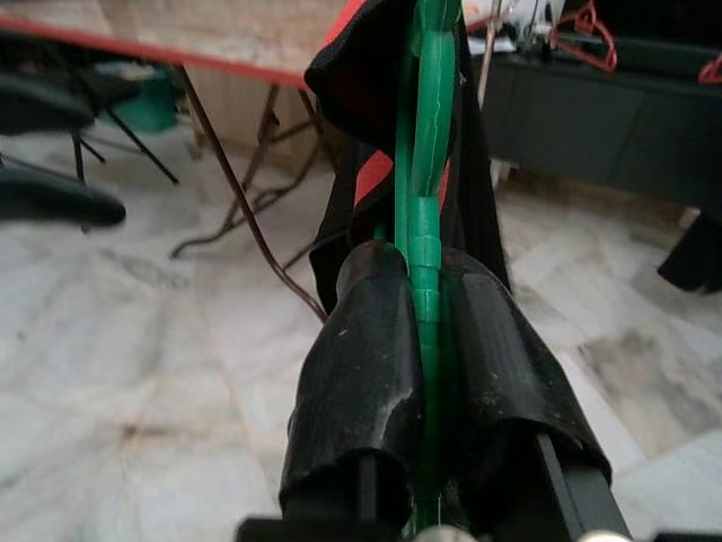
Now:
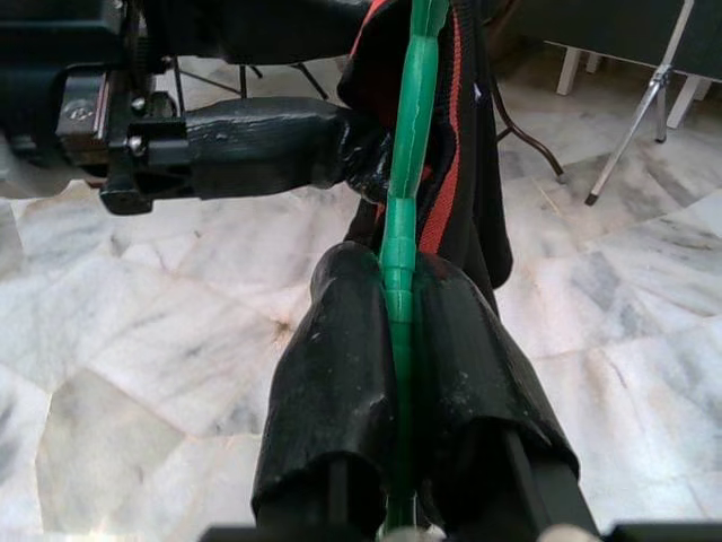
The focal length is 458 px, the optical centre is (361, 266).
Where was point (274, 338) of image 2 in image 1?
[119, 446]
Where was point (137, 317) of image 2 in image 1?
out of view
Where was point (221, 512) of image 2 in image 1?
out of view
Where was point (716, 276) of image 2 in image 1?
[538, 324]
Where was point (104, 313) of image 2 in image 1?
out of view
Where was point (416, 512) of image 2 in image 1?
on the gripper
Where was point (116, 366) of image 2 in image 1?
out of view
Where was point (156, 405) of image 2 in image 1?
out of view
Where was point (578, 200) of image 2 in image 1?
hidden
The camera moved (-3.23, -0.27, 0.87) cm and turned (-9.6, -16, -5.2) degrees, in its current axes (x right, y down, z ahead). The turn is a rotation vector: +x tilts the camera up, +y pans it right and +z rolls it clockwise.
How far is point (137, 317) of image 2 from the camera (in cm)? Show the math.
Same point in image 1: out of view, so can't triangulate
Depth by eye ~ 111.3 cm
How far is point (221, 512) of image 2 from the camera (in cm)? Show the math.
Same point in image 1: out of view, so can't triangulate
Depth by eye ~ 80.9 cm
